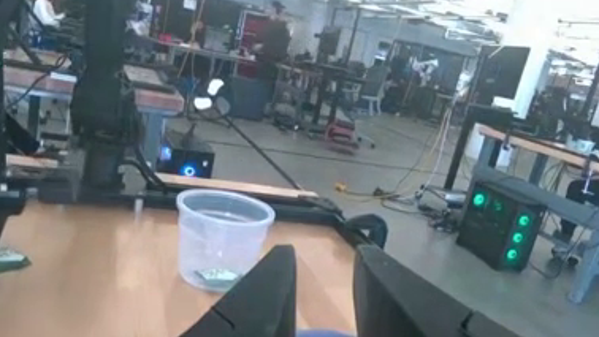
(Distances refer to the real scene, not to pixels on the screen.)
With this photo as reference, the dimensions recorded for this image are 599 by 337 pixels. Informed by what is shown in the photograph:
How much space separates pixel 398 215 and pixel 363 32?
2.089 meters

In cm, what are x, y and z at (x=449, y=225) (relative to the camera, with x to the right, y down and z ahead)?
(112.8, 43.5, 391.2)

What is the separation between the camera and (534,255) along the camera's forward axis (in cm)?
365.7

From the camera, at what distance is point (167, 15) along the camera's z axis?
480.6cm

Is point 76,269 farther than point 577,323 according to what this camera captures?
No

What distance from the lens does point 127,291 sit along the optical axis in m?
0.484

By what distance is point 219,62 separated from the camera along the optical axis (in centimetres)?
496.7

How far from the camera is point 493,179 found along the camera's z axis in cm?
364.6

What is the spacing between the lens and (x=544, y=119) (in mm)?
3550

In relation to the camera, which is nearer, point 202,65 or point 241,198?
point 241,198

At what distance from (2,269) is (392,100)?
194.98 inches

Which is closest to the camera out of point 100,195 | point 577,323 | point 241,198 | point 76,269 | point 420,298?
point 420,298

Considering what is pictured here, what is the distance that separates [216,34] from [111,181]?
4.449 metres

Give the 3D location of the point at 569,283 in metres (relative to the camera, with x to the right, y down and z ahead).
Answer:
(1.744, 0.751, 3.345)

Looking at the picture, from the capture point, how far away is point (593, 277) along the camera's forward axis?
3481mm

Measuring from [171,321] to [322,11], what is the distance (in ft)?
16.423

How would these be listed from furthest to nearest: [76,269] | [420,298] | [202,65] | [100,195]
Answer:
[202,65], [100,195], [76,269], [420,298]

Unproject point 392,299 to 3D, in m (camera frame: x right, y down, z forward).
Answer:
(0.014, 0.021, 0.080)

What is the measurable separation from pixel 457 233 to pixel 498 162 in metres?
0.591

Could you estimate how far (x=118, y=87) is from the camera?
66.2 cm

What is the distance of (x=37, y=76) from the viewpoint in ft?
5.400

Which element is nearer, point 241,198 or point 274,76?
point 241,198

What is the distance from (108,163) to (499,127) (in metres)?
3.284
